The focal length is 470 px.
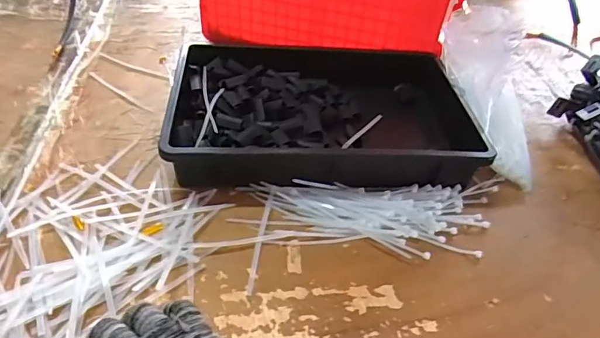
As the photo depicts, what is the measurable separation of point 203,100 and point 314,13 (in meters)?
0.241

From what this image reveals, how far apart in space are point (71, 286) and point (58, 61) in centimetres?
41.8

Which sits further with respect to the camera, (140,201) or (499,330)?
(140,201)

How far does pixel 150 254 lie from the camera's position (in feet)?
1.459

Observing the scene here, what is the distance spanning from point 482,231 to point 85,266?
0.407m

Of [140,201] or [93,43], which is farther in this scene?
[93,43]

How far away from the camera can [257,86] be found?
62.8cm

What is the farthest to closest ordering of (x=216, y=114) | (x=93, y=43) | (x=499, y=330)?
(x=93, y=43) > (x=216, y=114) > (x=499, y=330)

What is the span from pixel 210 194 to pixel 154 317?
0.751ft

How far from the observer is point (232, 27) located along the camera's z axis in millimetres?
749

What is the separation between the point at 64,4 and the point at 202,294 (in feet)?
2.180

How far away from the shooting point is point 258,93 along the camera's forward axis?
61.6cm

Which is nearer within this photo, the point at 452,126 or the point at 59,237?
the point at 59,237

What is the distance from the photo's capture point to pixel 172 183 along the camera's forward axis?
0.528m

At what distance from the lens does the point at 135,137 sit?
0.582 metres

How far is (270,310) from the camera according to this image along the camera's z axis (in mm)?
422

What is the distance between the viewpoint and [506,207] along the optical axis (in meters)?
0.540

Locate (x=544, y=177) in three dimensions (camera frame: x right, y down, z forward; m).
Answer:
(0.305, 0.011, 0.580)

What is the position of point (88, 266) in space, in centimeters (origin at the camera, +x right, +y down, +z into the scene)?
(-19.2, 8.9, 42.1)

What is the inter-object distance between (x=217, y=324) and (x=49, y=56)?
53.2cm

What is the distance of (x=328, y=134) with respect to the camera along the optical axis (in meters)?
0.599

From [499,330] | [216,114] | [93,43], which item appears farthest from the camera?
[93,43]

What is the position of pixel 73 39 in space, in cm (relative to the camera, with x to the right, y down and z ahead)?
(-35.8, -20.5, 73.8)
